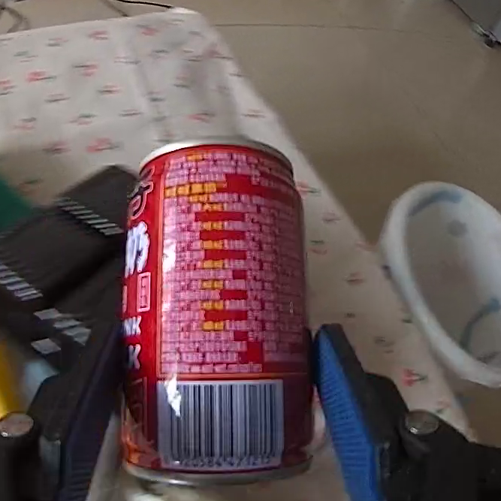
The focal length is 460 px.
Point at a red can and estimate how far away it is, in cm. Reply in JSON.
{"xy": [216, 406], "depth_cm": 9.4}
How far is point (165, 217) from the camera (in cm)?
11.1
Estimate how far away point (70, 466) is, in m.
0.067
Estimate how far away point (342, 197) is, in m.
0.752
